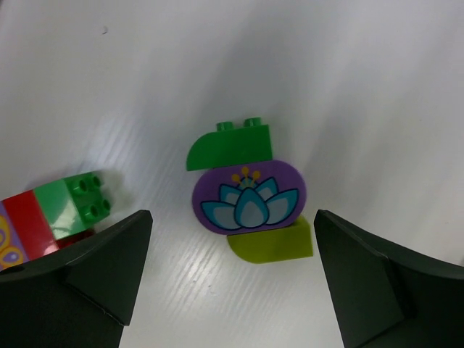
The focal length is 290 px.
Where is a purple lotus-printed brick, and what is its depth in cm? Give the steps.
Pixel: (251, 197)
Opposite edges: (192, 206), (305, 190)
Apparent span = √((305 − 192)² + (206 − 190)²) = 114 px
Real span ≈ 6.2 cm
Depth = focal length × real span ÷ apparent span = 290 × 6.2 ÷ 114 = 15.8 cm
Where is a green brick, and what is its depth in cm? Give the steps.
Pixel: (73, 203)
Opposite edges: (64, 178), (83, 230)
Apparent span = √((83 − 64)² + (230 − 178)²) = 55 px
Real span ≈ 3.1 cm
Depth = focal length × real span ÷ apparent span = 290 × 3.1 ÷ 55 = 16.3 cm
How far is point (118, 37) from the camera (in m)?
0.174
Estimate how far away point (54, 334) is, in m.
0.071
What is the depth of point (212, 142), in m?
0.152
